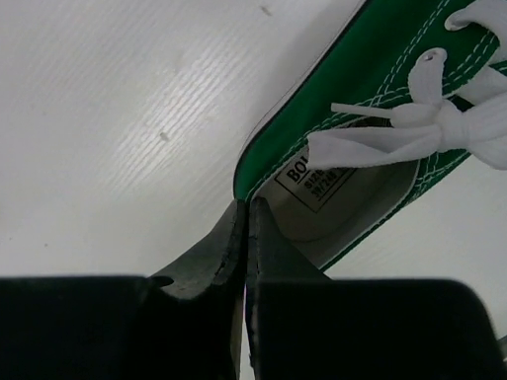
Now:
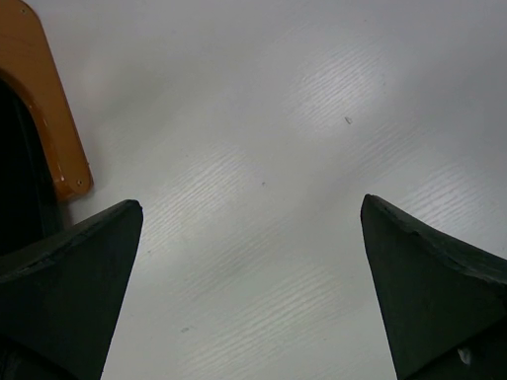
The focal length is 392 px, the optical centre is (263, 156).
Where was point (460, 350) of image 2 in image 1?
on the gripper
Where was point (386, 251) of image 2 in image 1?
on the gripper
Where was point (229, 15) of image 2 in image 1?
out of view
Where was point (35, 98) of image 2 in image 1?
out of view
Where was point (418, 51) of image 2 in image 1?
out of view
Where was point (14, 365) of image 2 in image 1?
on the gripper
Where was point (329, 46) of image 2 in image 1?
out of view
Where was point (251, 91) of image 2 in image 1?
out of view
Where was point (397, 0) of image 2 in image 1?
out of view
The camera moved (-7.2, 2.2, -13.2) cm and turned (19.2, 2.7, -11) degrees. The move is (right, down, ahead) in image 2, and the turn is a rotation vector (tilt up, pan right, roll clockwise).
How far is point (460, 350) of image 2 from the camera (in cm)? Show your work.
Match in image 1: it moves with the camera, so can't triangulate
Estimated depth ≈ 7.6 cm
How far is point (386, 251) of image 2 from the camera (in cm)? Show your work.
Match in image 1: it moves with the camera, so can't triangulate
Estimated depth ≈ 11.9 cm
